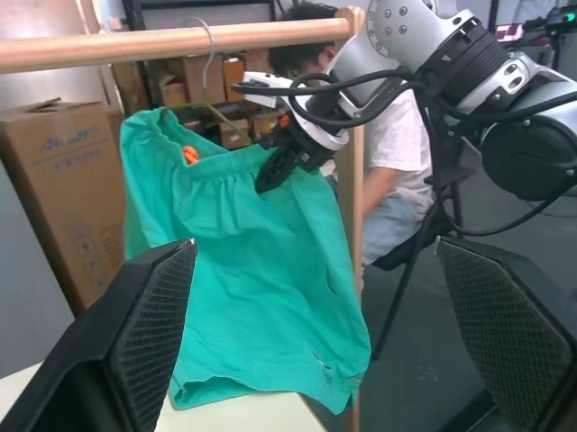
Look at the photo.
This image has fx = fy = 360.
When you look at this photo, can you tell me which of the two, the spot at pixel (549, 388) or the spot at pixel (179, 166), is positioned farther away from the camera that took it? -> The spot at pixel (179, 166).
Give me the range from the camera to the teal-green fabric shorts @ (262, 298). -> 407 millimeters.
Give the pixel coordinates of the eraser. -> Can't see any eraser.
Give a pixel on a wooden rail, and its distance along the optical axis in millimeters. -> (172, 43), 365 millimeters
